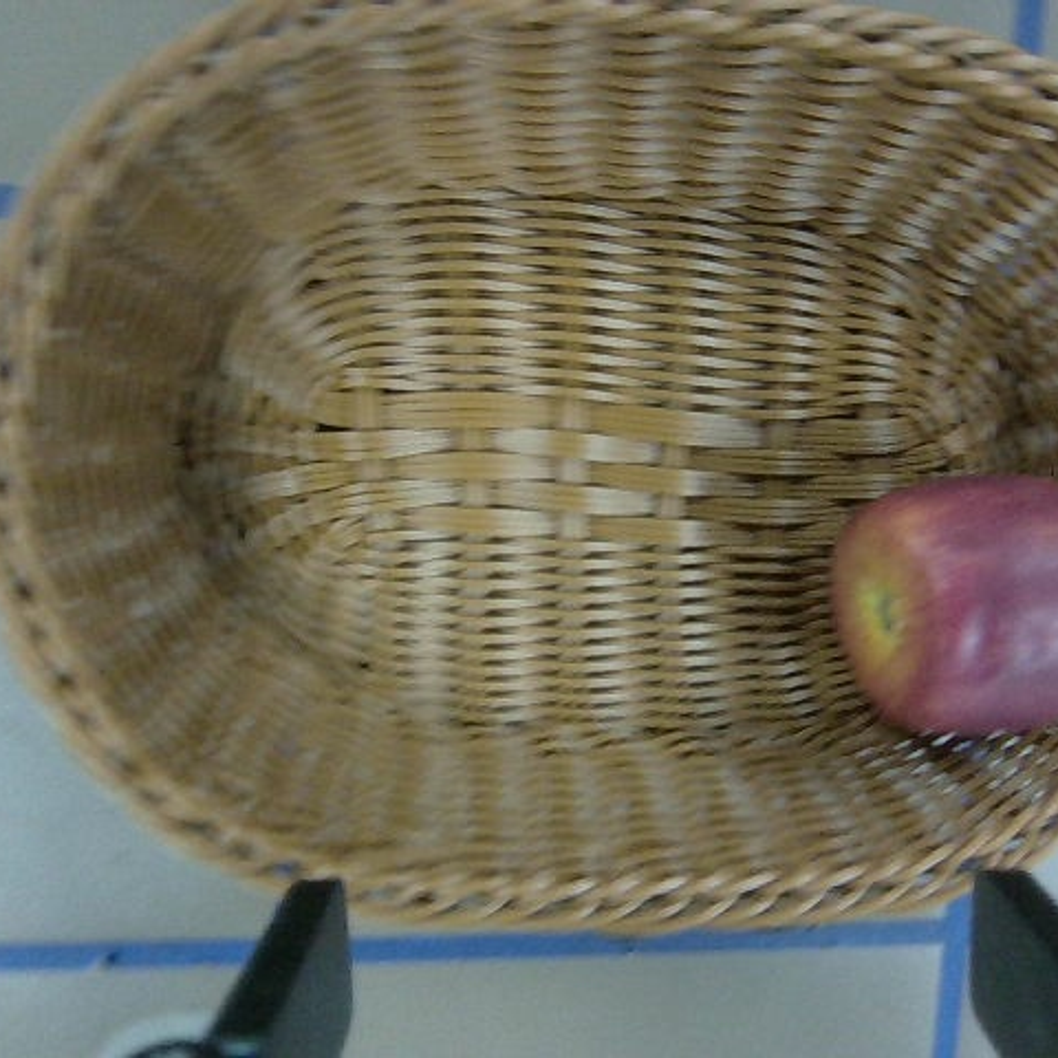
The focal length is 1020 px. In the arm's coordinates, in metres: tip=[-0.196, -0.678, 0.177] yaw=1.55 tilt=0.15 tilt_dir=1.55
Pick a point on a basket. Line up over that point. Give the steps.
Basket: at (452, 362)
Spot straight below the gripper: (539, 661)
Offset right in the picture ≈ -0.025 m
Offset up in the picture ≈ 0.096 m
Picture right, in the arm's axes = (cos(yaw), sin(yaw)) = (cos(1.55), sin(1.55)) = (0.021, 1.000)
Picture up, in the arm's axes = (-sin(yaw), cos(yaw)) = (-1.000, 0.021)
Move = offset right × picture right + offset up × picture up = -0.025 × (0.021, 1.000) + 0.096 × (-1.000, 0.021) = (-0.097, -0.023) m
Goal = tip + move = (-0.196, -0.678) + (-0.097, -0.023) = (-0.293, -0.701) m
Length of the move = √((-0.097)² + (-0.023)²) = 0.100 m
Already lined up (within 0.02 m)? 0.100 ≥ 0.02, so no
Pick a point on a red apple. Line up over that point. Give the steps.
Red apple: at (986, 607)
Spot straight below the gripper: (539, 661)
Offset right in the picture ≈ 0.118 m
Offset up in the picture ≈ 0.024 m
Picture right, in the arm's axes = (cos(yaw), sin(yaw)) = (cos(1.55), sin(1.55)) = (0.021, 1.000)
Picture up, in the arm's axes = (-sin(yaw), cos(yaw)) = (-1.000, 0.021)
Move = offset right × picture right + offset up × picture up = 0.118 × (0.021, 1.000) + 0.024 × (-1.000, 0.021) = (-0.022, 0.119) m
Goal = tip + move = (-0.196, -0.678) + (-0.022, 0.119) = (-0.218, -0.559) m
Length of the move = √((-0.022)² + 0.119²) = 0.121 m
Already lined up (within 0.02 m)? 0.121 ≥ 0.02, so no
